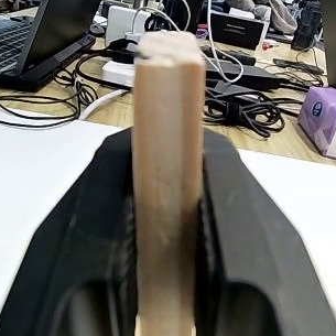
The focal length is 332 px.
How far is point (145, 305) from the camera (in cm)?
7.4
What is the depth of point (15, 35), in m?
0.638
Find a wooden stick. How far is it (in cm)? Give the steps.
Pixel: (167, 183)
Endpoints: (135, 206), (197, 207)
Size in the image = √((197 - 135)² + (207 - 206)²) = 62 px
Physical size ≈ 1.2 cm
Depth = focal length × physical size / size in the image = 332 × 1.2 / 62 = 6.4 cm
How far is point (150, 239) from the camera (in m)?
0.068
